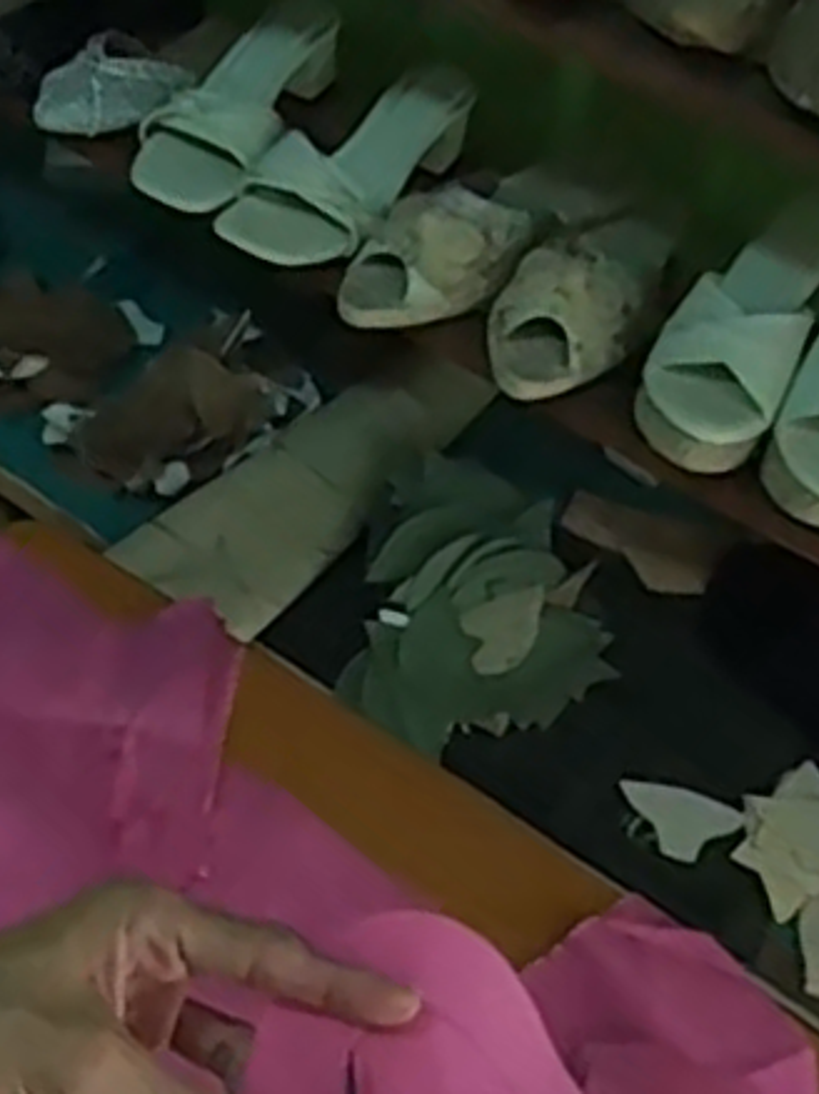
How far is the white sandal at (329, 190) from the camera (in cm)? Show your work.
Edges: (249, 255), (453, 68)
Actual size across the view ≈ 19.9 cm
Apparent size = √((453 - 249)² + (255 - 68)²) = 277 px
Focal length ≈ 1440 px
Depth = focal length · actual size / apparent size = 1440 · 19.9 / 277 = 103.5 cm
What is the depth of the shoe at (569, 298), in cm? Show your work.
Edges: (488, 314), (658, 314)
Actual size across the view ≈ 11.5 cm
Apparent size = 658 - 488 = 170 px
Depth = focal length · actual size / apparent size = 1440 · 11.5 / 170 = 97.4 cm
